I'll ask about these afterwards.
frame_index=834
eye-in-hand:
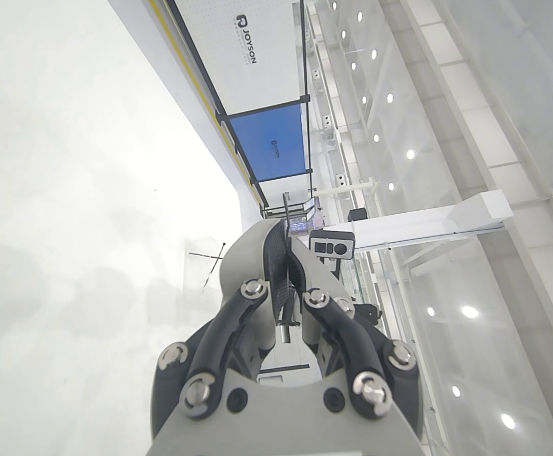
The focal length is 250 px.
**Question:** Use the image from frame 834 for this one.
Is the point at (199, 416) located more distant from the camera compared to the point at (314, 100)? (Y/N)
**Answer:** N.

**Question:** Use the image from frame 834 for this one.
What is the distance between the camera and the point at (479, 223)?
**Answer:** 9.3 feet.

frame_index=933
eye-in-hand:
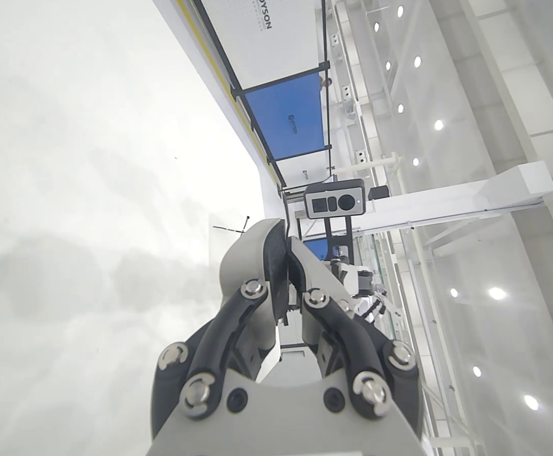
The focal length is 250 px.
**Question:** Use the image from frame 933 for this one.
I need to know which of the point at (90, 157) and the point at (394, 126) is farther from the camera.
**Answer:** The point at (394, 126).

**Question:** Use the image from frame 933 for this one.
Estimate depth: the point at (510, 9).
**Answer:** 9.1 feet.

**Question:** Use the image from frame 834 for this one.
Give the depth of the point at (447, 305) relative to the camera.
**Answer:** 12.1 feet.

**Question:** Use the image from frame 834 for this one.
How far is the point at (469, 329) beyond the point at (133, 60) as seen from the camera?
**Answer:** 9.5 feet.

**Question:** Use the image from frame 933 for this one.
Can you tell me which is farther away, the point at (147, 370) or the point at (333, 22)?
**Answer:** The point at (333, 22).

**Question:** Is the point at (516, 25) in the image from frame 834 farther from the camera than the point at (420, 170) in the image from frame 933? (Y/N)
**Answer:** N.

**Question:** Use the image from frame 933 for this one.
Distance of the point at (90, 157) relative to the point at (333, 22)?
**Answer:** 21.9 feet.

